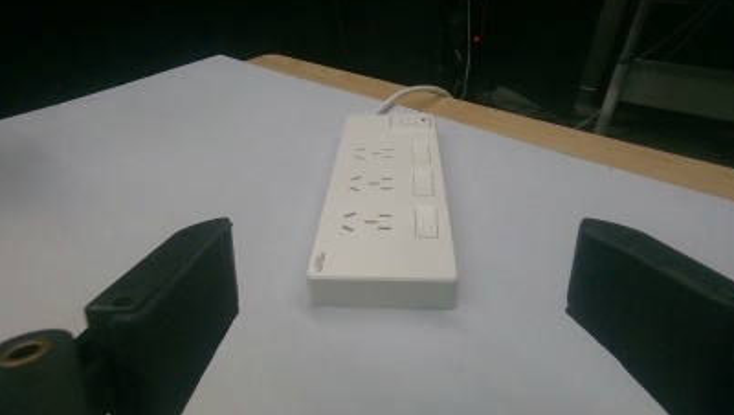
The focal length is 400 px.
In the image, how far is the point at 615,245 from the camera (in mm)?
83

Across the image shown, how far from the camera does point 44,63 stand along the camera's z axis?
22.98 inches

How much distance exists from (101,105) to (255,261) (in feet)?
1.28

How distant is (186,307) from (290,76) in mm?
544

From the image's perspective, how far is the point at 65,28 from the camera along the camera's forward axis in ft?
1.98

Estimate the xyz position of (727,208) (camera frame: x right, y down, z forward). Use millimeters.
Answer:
(263, 1, 295)

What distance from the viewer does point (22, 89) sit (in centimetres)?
56.2

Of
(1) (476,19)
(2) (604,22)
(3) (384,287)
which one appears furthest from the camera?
(1) (476,19)

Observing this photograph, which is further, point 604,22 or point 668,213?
point 604,22

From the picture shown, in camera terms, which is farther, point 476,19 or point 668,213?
point 476,19

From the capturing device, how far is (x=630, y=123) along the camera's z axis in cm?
178.9

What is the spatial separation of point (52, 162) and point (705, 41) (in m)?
1.96

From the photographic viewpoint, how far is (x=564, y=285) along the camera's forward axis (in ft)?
0.79

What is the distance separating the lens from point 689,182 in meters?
0.35

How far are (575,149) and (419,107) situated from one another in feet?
0.59

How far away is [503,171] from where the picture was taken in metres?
0.34

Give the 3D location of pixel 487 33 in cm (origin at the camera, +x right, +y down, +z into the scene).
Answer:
(61.2, -88.5, 205.1)

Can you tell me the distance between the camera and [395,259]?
23.0 centimetres

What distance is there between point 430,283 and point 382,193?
3.35 inches

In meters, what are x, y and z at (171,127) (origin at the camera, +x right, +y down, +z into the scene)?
(-0.218, -0.089, 0.439)

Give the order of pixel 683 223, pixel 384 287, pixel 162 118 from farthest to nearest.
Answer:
pixel 162 118 > pixel 683 223 > pixel 384 287

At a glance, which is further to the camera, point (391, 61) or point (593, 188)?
point (391, 61)

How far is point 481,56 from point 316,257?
207.7 cm
